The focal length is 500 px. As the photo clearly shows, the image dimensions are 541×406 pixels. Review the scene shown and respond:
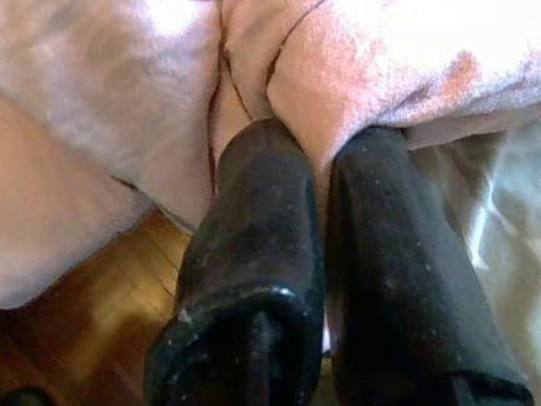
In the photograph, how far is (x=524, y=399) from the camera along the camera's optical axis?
6.7 cm

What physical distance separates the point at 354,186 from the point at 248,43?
0.041 meters

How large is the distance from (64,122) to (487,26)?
0.086 m

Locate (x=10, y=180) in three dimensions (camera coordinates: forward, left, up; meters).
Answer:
(0.156, 0.080, 0.007)

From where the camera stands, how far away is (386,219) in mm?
61

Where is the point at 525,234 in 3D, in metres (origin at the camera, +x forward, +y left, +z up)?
(0.133, -0.070, -0.009)

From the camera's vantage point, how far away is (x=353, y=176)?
67 mm

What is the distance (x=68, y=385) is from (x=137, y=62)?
1.933 feet

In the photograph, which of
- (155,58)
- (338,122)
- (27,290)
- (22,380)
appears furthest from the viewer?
(22,380)

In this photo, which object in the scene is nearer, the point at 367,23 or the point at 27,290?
the point at 367,23

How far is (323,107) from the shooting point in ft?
0.242

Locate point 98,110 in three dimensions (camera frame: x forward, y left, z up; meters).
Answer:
(0.105, 0.036, 0.019)

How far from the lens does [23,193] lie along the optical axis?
0.515ft

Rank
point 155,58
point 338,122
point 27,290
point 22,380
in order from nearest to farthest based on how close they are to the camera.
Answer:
point 338,122, point 155,58, point 27,290, point 22,380

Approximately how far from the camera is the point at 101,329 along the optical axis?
602mm

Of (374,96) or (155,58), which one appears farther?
(155,58)

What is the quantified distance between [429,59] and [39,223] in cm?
13.2

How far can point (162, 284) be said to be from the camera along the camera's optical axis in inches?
24.00

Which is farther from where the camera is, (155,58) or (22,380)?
(22,380)

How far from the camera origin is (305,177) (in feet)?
0.221

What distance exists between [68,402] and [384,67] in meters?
0.624

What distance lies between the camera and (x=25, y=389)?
59.0 cm

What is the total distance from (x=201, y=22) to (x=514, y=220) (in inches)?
3.77
